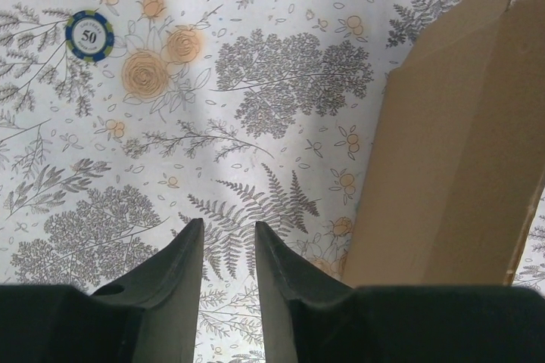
Bucketing x into two bins where bin 0 is the right half, which does the part of the box at (x=462, y=155) fall in, column 1 or column 0?
Answer: Column 0
Poking the box at (x=462, y=155) so it moves away from the image's vertical centre line: left or right side?
Answer: Left
